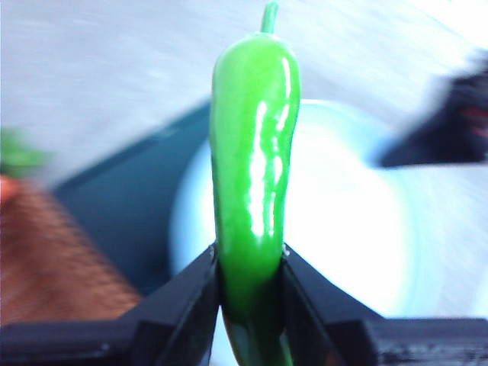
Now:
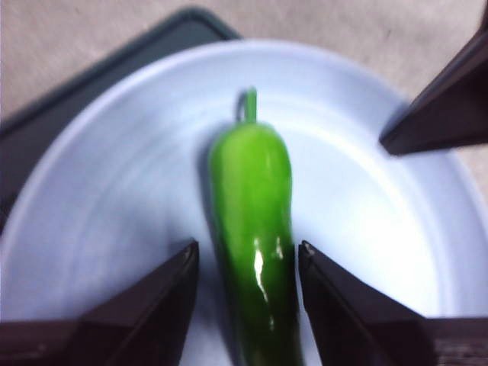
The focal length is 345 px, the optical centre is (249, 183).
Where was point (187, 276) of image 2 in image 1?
on the gripper
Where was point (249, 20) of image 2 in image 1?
hidden
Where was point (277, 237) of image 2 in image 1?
moved
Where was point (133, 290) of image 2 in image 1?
on the gripper
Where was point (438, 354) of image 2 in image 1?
on the gripper
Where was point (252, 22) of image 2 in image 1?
hidden
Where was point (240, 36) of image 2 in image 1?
hidden
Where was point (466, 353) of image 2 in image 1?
on the gripper
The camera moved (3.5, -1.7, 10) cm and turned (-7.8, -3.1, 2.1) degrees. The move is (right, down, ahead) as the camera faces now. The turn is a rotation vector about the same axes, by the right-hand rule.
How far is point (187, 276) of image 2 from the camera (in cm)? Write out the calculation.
Match in image 1: it moves with the camera, so can't triangulate
Depth by eye ≈ 11.1 cm
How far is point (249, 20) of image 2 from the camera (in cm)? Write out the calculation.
Match in image 1: hidden, so can't triangulate
Depth by eye ≈ 37.0 cm
